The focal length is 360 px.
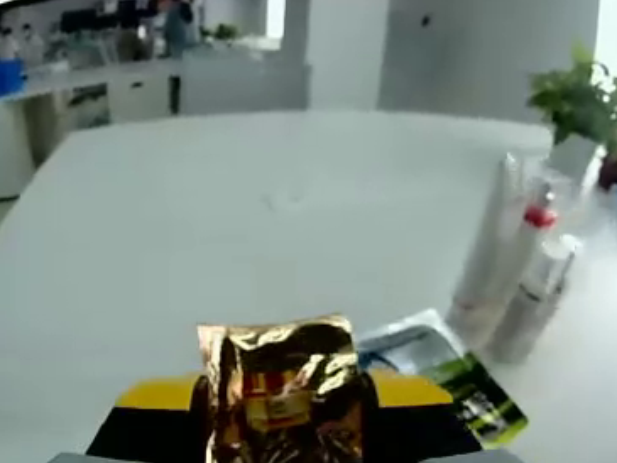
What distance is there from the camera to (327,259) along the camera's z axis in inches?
16.76

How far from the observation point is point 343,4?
7.550 feet

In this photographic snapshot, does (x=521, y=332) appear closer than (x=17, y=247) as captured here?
Yes

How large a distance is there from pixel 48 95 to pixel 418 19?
3272mm

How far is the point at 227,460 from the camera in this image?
0.341ft

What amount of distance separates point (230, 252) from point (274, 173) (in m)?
0.25

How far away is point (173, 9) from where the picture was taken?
327.5cm

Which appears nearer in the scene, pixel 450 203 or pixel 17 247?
pixel 17 247

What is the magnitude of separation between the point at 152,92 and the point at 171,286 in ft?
6.44

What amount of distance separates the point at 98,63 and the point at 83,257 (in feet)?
10.33

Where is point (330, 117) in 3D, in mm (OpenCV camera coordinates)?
(70, -341, 1040)

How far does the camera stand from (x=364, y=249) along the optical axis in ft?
1.48

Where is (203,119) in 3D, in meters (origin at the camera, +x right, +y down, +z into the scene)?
(-0.292, -0.318, 0.949)

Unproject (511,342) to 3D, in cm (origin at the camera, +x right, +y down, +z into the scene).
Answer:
(19.1, 10.3, 28.5)

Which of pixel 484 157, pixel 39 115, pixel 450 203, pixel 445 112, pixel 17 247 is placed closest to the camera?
pixel 17 247

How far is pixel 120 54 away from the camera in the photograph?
3035mm

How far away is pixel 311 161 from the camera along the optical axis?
0.70 meters

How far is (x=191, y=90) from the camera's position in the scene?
1.10m

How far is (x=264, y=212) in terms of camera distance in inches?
20.09

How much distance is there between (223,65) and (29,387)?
1.16 metres

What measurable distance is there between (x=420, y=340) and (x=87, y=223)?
18.02 inches

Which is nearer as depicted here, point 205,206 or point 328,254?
point 328,254

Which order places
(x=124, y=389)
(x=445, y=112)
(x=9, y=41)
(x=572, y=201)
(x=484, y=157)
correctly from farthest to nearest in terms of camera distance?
1. (x=9, y=41)
2. (x=445, y=112)
3. (x=484, y=157)
4. (x=572, y=201)
5. (x=124, y=389)
